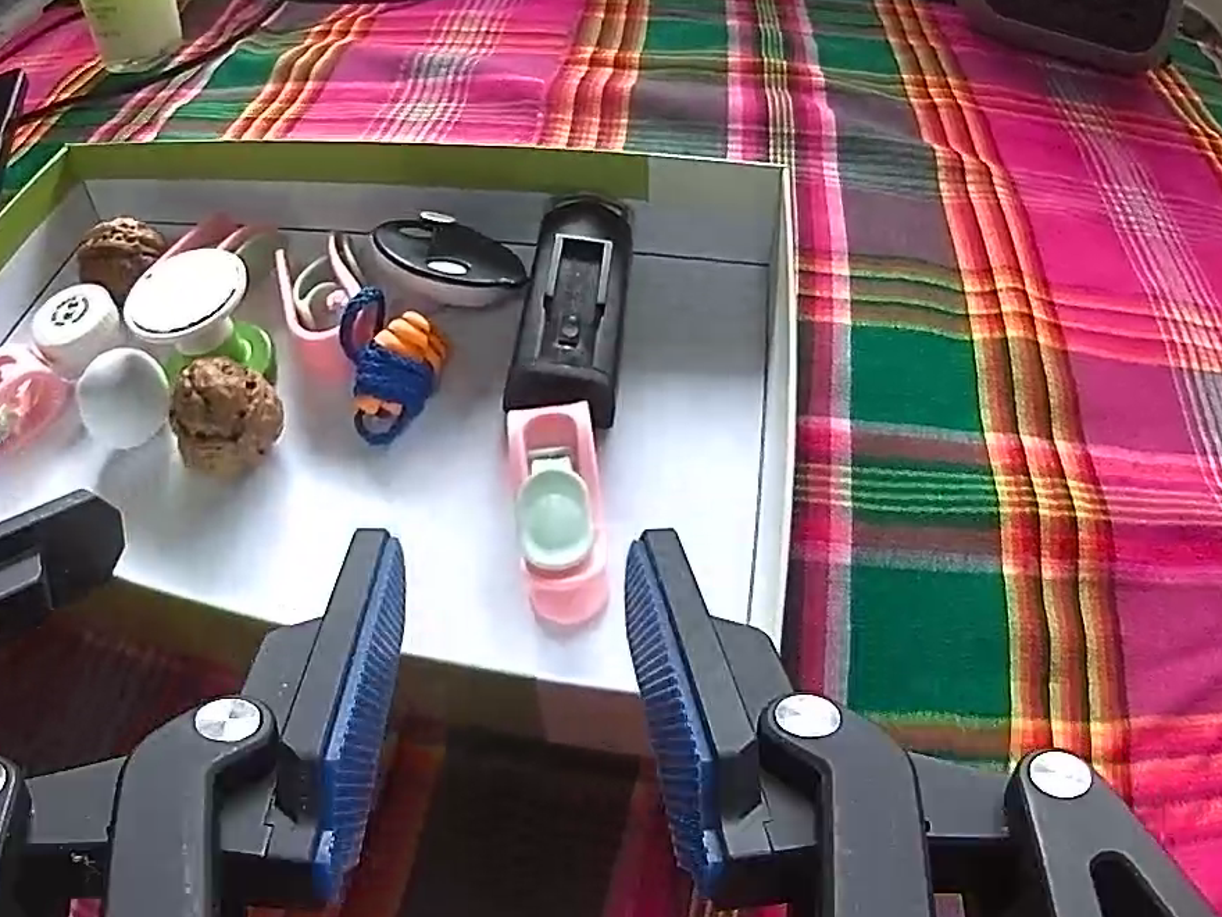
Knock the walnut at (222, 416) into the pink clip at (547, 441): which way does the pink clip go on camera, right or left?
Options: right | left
right
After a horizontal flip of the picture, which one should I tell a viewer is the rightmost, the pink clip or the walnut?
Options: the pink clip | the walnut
the walnut
